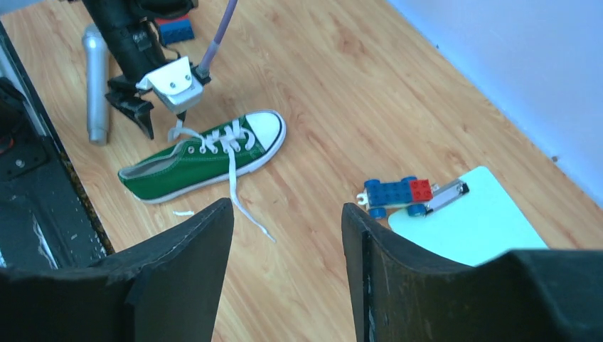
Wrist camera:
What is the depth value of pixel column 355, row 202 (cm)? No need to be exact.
50cm

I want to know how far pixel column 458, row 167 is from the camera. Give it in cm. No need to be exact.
54cm

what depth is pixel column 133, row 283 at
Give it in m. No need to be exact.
0.06m

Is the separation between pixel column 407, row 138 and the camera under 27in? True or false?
true

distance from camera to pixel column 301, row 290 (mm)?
449mm

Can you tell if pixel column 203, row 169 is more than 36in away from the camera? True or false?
false

